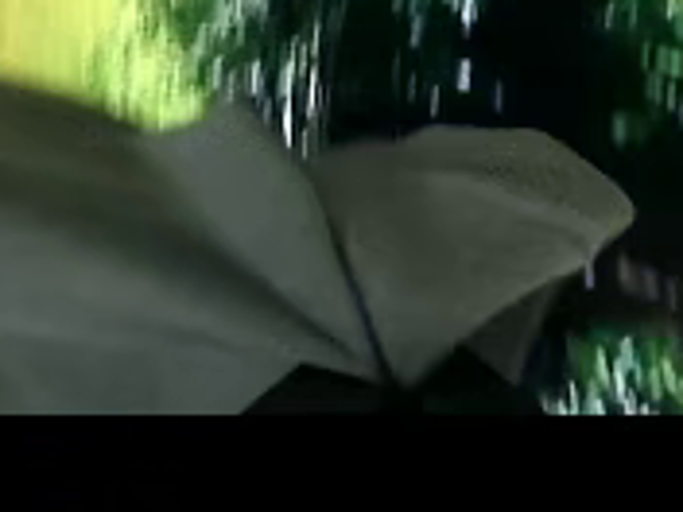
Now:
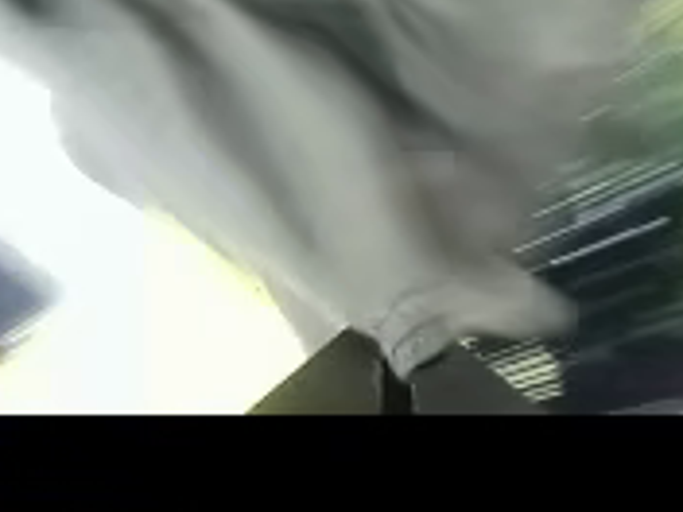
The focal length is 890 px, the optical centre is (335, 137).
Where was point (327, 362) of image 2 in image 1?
on the gripper
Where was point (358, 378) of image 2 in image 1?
on the gripper
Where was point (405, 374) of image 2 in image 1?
on the gripper
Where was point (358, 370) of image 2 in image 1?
on the gripper
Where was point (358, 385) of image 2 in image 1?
on the gripper
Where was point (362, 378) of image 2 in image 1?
on the gripper
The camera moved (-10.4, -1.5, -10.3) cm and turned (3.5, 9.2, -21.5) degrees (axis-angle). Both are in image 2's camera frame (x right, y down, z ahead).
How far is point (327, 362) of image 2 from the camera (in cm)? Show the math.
In image 1: it moves with the camera, so can't triangulate
Depth by eye: about 13.0 cm
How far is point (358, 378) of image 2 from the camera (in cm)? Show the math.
In image 1: it moves with the camera, so can't triangulate
Depth by eye: about 12.4 cm
